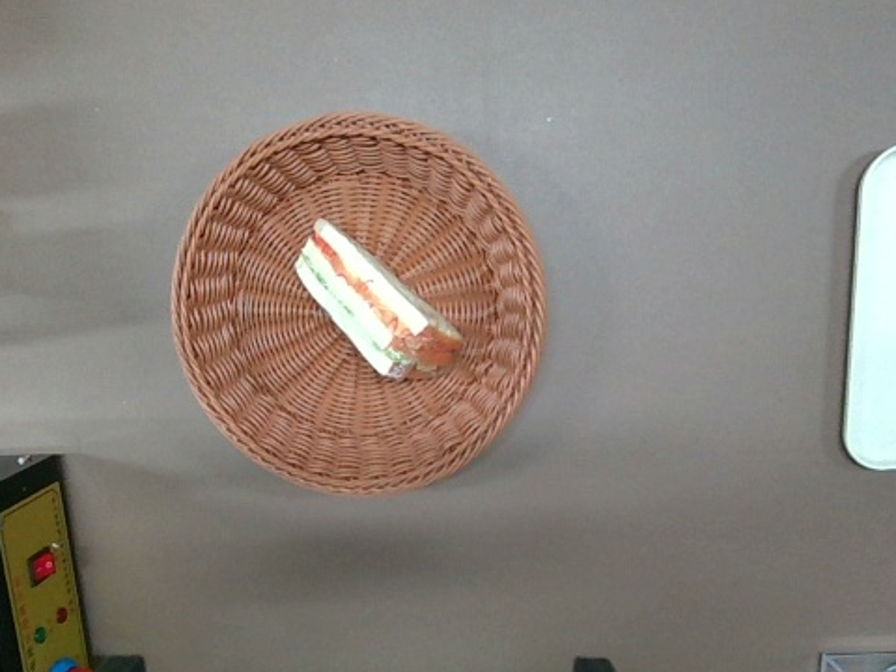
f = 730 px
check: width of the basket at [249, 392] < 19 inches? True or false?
True
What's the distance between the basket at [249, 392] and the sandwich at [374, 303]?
Looks like 0.161 metres.
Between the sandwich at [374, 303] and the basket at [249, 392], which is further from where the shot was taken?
The basket is more distant.
